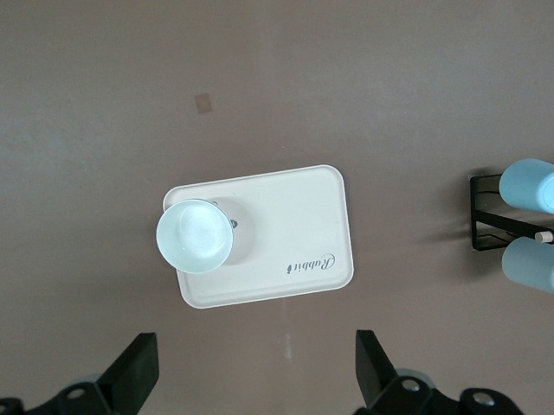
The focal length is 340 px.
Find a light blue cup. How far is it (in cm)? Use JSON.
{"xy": [528, 183], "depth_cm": 44.7}
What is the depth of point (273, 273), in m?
0.595
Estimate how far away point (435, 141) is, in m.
0.565
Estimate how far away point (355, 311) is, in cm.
61.3
